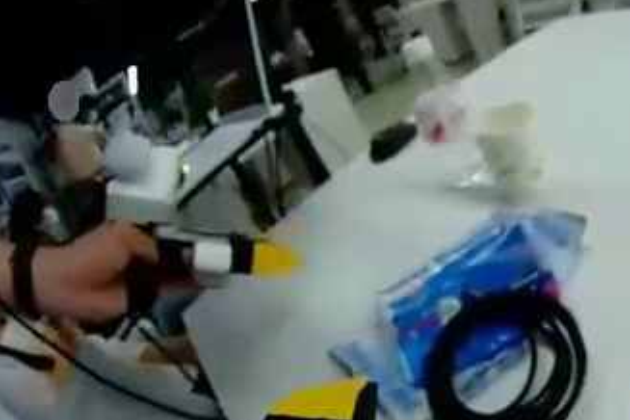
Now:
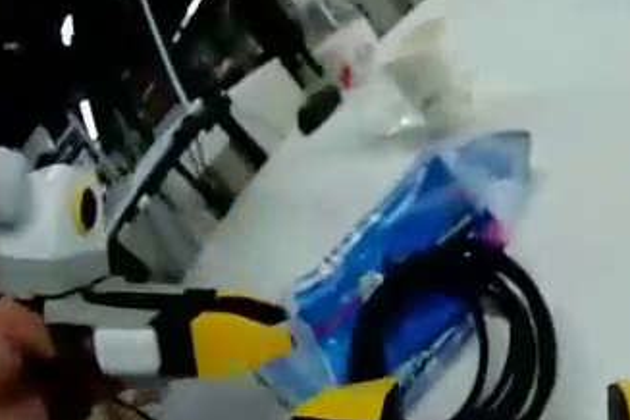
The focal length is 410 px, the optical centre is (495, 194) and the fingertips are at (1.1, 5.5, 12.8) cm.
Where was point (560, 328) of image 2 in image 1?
[592, 362]
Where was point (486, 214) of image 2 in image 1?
[548, 274]
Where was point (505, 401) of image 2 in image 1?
[545, 403]
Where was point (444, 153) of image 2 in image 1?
[521, 221]
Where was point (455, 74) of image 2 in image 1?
[532, 156]
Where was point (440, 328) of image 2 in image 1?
[501, 347]
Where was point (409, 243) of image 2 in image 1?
[486, 284]
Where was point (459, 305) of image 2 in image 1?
[518, 333]
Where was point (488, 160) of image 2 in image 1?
[553, 233]
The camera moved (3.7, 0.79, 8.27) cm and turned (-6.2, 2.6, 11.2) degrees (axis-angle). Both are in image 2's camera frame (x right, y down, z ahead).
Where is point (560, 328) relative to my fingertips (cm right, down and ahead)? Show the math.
In image 1: (592, 362)
Lens distortion: too large to triangulate
Depth: about 17.5 cm
Right of the camera: about 2.9 cm
Down from the camera: about 6.0 cm
Offset = (right, down, depth) - fingertips = (2.9, 6.0, 17.5) - (1.1, 5.5, 12.8) = (1.8, 0.5, 4.7) cm
Between the fingers? no
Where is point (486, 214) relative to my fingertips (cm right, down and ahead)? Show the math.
In image 1: (548, 274)
Lens distortion: small
With the camera's turn undone = (548, 274) rotated by (6.2, -2.6, -11.2) degrees = (539, 219)
Shift in x = 539 - 486 = 53 px
Pixels from centre = 539 - 495 = 44 px
Depth = (focal length * move right - pixels from centre * move ahead) / shift = (410 * 3.7 - 44 * 8.27) / 53 = (1517 - 363.88) / 53 = 1153.12 / 53 = 21.8 cm
Right of the camera = (x - centre x) * depth / focal length = (486 - 495) * 21.8 / 410 = -0.5 cm
Down from the camera = (y - centre y) * depth / focal length = (214 - 194) * 21.8 / 410 = 1.1 cm
Offset = (right, down, depth) - fingertips = (-0.5, 1.1, 21.8) - (1.1, 5.5, 12.8) = (-1.6, -4.4, 9.0) cm
Between the fingers? no
